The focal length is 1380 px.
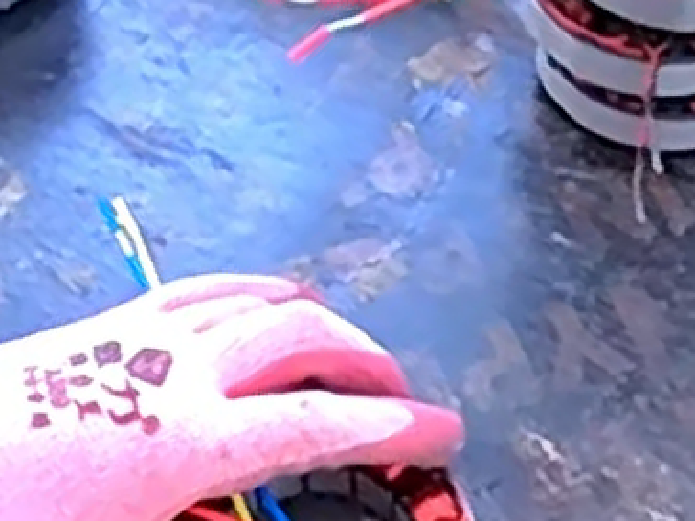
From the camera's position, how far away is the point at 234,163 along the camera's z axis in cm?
49.1

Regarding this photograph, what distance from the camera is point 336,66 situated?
0.516 m

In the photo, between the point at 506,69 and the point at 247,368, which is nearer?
the point at 247,368

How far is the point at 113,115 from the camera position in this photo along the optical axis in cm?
50.7

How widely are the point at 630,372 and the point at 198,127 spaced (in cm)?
17.9

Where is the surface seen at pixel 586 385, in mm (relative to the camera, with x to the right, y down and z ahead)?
(75, 39, 434)

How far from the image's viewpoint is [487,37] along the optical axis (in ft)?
1.704

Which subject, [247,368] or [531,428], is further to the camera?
[531,428]

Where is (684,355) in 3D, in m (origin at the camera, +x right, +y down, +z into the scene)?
(0.106, 0.030, 0.438)

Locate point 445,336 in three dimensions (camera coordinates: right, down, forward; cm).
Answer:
(3.1, 2.4, 44.8)

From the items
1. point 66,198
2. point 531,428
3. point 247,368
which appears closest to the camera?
point 247,368

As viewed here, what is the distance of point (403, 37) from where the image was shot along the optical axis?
52.4 centimetres

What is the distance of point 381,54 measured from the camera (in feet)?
1.702

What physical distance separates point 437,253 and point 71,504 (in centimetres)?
17.4

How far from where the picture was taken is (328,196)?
483mm

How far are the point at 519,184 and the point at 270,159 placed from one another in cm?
8.9

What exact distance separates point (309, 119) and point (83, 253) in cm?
9.5

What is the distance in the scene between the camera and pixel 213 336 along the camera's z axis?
36.7cm

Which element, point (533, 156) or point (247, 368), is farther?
point (533, 156)

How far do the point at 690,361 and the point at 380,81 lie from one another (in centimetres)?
15.6

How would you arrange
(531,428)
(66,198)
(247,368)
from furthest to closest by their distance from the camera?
(66,198), (531,428), (247,368)

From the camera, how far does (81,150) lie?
1.634 ft

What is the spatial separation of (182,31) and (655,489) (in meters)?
0.248
